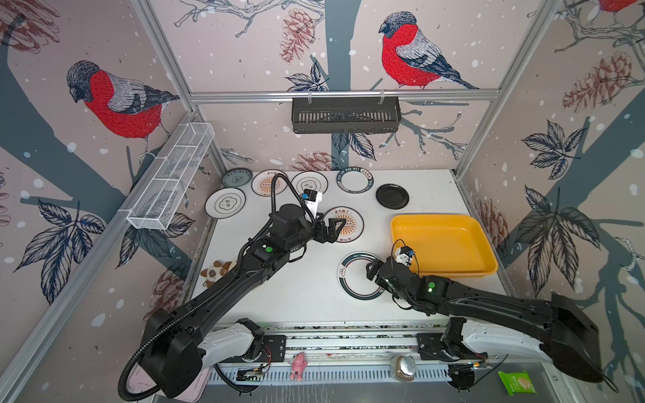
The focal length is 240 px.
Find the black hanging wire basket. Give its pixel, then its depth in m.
(330, 115), 1.073 m
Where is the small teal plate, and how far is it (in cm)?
(235, 177), 121.4 cm
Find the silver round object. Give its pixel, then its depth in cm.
(403, 367), 62.4 cm
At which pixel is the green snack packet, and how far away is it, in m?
(517, 382), 0.677 m
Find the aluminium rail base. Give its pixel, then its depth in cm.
(334, 353), 73.4 cm
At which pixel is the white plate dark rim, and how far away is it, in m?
(225, 202), 1.112 m
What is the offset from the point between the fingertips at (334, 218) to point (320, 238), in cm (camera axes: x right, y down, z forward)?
-4.1, 4.8, -8.7
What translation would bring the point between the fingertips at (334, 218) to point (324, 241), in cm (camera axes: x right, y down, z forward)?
-2.9, 5.4, -9.5
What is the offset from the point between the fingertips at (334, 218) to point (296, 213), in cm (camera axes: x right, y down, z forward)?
-9.5, -2.8, -17.2
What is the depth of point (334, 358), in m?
0.728
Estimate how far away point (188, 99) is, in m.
0.927
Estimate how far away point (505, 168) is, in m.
0.928
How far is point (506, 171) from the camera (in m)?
0.924
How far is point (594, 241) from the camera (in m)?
0.609
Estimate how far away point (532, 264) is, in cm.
80.9
